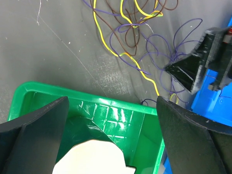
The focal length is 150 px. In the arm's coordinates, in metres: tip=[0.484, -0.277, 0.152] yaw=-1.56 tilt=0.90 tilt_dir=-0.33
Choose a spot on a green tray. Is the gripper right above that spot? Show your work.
Green tray: at (80, 94)
Spot straight below the gripper: (92, 92)
Error right in the picture ≈ -0.018 m
Error up in the picture ≈ -0.001 m
Picture right, in the arm's axes = (cos(yaw), sin(yaw)) = (cos(-1.56), sin(-1.56)) = (0.011, -1.000)
Picture up, in the arm's axes = (-sin(yaw), cos(yaw)) = (1.000, 0.011)
Move = error right × picture right + error up × picture up = -0.018 × (0.011, -1.000) + (-0.001) × (1.000, 0.011) = (-0.001, 0.018) m
Goal = tip + move = (0.484, -0.277) + (-0.001, 0.018) = (0.483, -0.259) m
Distance to move = √((-0.001)² + 0.018²) = 0.018 m
Lined up (within 0.02 m)? 0.018 < 0.02, so yes
